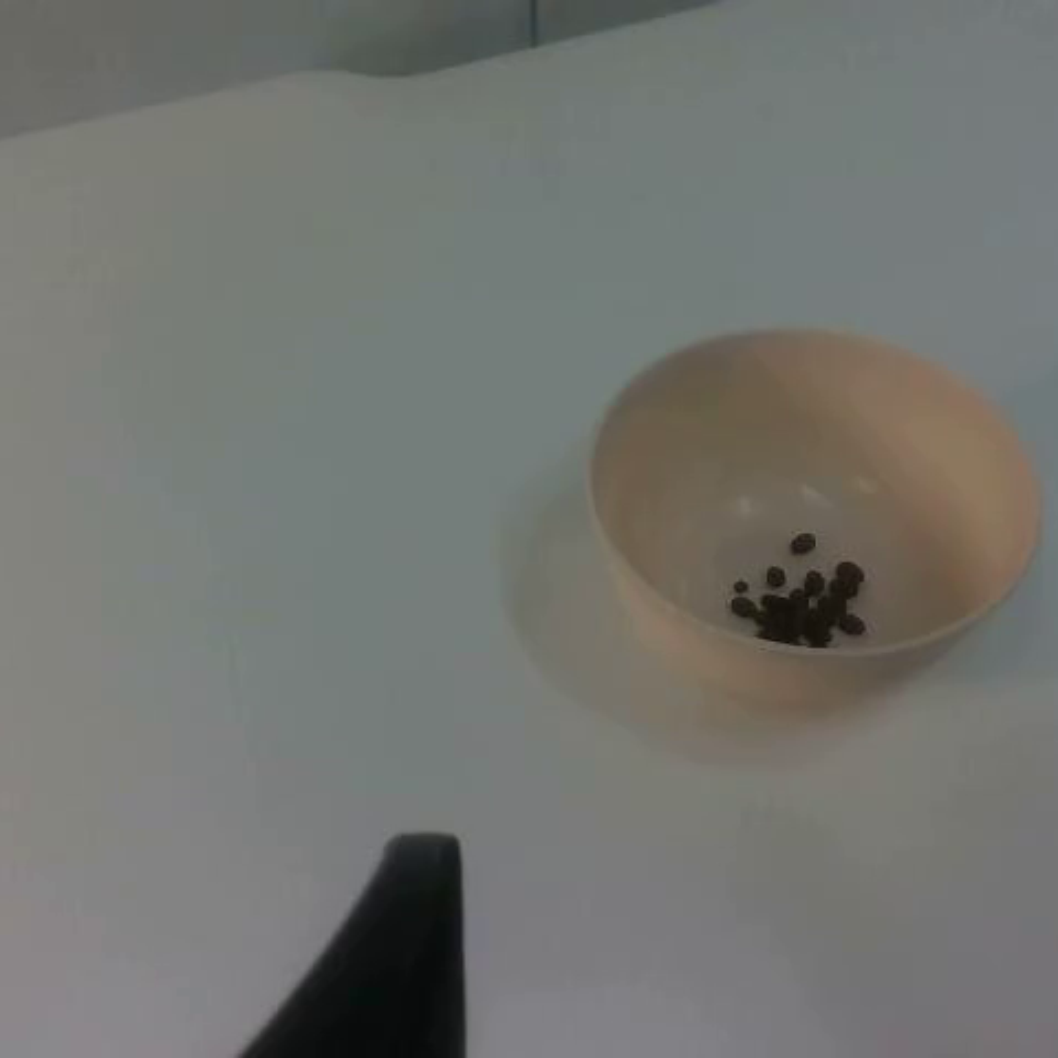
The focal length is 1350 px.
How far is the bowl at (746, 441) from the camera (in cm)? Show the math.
True size ≈ 14.4 cm
Opposite edges: (615, 584), (1008, 427)
Size in the image = √((1008 − 615)² + (584 − 427)²) = 423 px
Depth = focal length × true size ÷ size in the image = 1350 × 14.4 ÷ 423 = 46.0 cm
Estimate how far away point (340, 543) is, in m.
0.514
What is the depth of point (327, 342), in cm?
59.0
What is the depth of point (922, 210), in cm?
63.9
